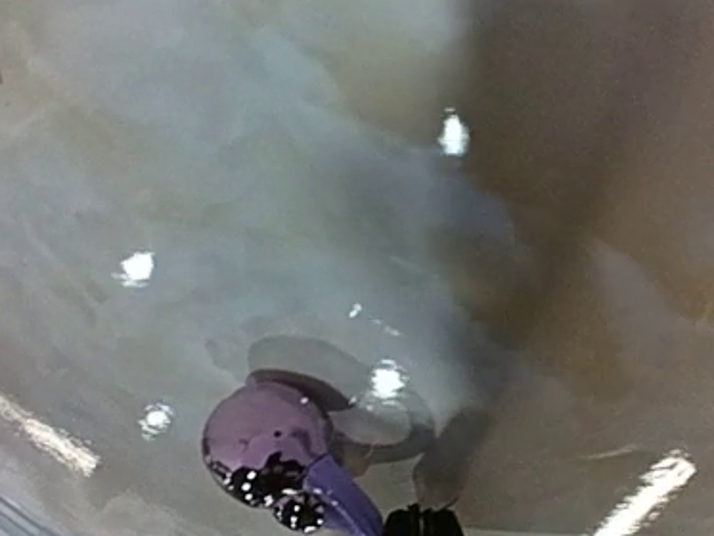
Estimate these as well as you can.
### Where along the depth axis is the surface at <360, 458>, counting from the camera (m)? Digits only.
0.099

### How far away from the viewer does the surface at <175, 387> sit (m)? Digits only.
0.108

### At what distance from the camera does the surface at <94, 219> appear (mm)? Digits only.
89

